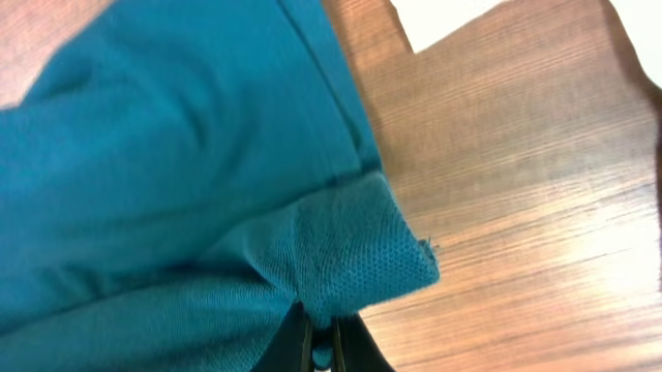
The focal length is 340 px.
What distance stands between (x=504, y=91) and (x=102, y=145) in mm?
262

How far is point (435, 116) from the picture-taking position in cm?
20.1

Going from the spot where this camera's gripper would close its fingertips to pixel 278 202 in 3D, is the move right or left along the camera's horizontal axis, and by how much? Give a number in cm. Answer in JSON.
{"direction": "left", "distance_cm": 3.1}

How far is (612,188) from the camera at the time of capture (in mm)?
193

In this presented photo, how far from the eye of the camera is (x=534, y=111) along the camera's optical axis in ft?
0.627

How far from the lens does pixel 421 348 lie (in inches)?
9.36

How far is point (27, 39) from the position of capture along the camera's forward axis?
0.237 metres

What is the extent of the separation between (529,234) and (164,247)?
245mm

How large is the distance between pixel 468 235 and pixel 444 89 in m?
0.092

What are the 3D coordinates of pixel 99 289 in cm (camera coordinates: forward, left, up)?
(25.7, 17.6, -8.1)

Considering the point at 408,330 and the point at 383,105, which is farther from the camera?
the point at 408,330

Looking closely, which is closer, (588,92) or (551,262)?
(588,92)

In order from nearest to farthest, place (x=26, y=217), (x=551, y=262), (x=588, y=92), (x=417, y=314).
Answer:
(x=588, y=92) → (x=551, y=262) → (x=417, y=314) → (x=26, y=217)

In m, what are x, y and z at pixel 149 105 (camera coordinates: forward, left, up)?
(0.217, 0.116, 0.051)

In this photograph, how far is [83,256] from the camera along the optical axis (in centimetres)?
25.2

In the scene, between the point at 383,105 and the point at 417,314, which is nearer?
the point at 383,105

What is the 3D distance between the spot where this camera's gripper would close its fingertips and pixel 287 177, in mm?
128

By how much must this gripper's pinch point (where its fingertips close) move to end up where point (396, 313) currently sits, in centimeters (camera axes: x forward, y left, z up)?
(14.0, -4.8, -5.6)

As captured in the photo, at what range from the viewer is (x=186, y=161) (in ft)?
0.734

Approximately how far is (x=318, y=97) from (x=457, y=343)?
192 millimetres

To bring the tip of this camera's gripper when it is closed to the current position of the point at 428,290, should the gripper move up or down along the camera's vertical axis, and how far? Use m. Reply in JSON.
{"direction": "down", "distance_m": 0.037}

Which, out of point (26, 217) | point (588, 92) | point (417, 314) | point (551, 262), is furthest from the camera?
point (26, 217)

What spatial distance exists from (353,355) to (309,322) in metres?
0.017

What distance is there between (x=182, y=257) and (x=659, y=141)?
0.991 ft

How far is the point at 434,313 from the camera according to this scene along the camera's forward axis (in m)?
0.230

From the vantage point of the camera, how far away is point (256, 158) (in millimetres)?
216

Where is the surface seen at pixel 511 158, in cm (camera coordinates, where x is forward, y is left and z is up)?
(19.9, -10.9, 1.6)
